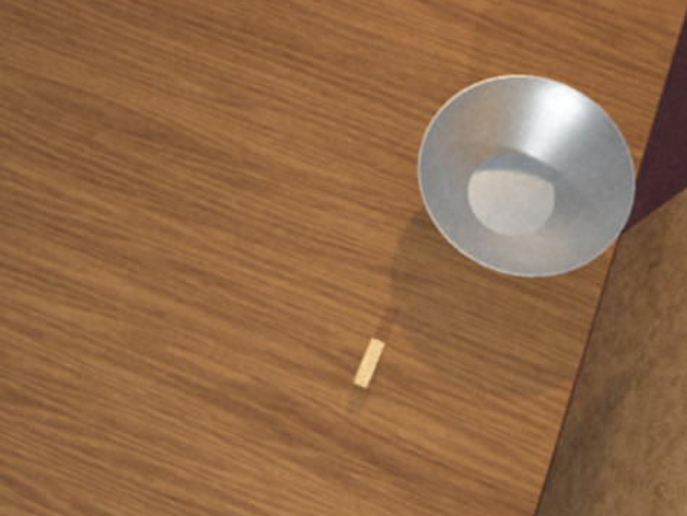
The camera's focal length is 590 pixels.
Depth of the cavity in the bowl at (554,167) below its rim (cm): 7 cm
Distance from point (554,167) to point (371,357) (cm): 32 cm
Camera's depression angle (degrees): 75°
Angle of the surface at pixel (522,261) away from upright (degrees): 43°
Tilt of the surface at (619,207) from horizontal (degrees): 56°
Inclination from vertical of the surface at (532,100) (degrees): 41°
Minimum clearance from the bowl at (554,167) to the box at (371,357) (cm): 13 cm
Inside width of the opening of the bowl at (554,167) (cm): 24 cm
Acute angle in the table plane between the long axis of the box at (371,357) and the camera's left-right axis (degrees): 66°
